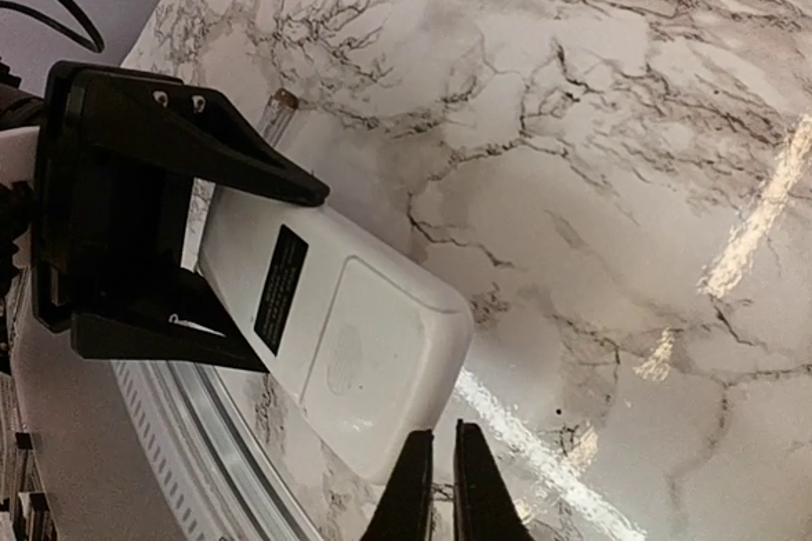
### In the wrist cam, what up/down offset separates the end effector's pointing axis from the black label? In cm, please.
Up: 1.6 cm

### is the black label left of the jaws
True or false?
True

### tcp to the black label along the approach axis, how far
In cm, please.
5.2 cm

